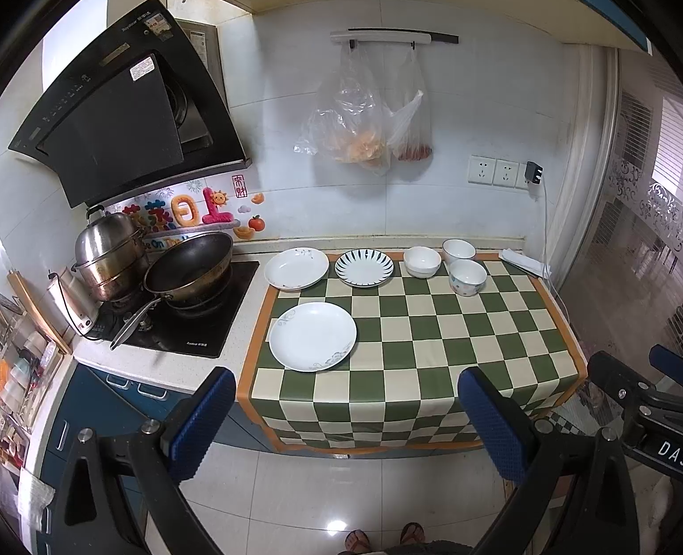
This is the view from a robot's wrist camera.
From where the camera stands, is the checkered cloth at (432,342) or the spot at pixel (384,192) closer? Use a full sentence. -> When the checkered cloth at (432,342) and the spot at pixel (384,192) are compared by distance to the camera, the closer is the checkered cloth at (432,342).
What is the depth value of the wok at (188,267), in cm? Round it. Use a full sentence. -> The depth of the wok at (188,267) is 84 cm.
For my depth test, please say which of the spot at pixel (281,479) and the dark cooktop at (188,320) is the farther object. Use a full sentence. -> In this photo, of the spot at pixel (281,479) and the dark cooktop at (188,320), the more distant one is the spot at pixel (281,479).
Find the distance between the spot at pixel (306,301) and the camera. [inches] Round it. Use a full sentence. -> In camera coordinates, the spot at pixel (306,301) has a depth of 31 in.
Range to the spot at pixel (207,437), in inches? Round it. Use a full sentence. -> The z-distance from the camera to the spot at pixel (207,437) is 3 in.
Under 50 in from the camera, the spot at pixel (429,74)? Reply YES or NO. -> YES
